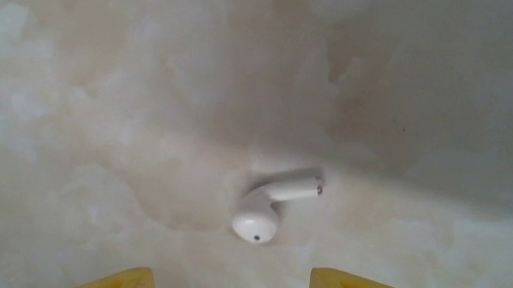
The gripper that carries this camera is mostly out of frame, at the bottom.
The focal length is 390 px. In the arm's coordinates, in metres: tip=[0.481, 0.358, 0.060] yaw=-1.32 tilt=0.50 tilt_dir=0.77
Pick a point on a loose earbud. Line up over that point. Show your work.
Loose earbud: pixel (256, 217)
Going straight down, the gripper lands at: (261, 242)
Offset right in the image ≈ -0.001 m
Offset up in the image ≈ 0.008 m
Image right, in the arm's axes = (cos(yaw), sin(yaw)) = (cos(-1.32), sin(-1.32)) = (0.248, -0.969)
Image up, in the arm's axes = (-sin(yaw), cos(yaw)) = (0.969, 0.248)
Move = offset right × image right + offset up × image up = -0.001 × (0.248, -0.969) + 0.008 × (0.969, 0.248) = (0.008, 0.003) m
Goal = tip + move = (0.481, 0.358) + (0.008, 0.003) = (0.489, 0.361) m
Distance to move = √(0.008² + 0.003²) = 0.009 m
Lined up before moving (within 0.02 m)? 0.009 < 0.02, so yes
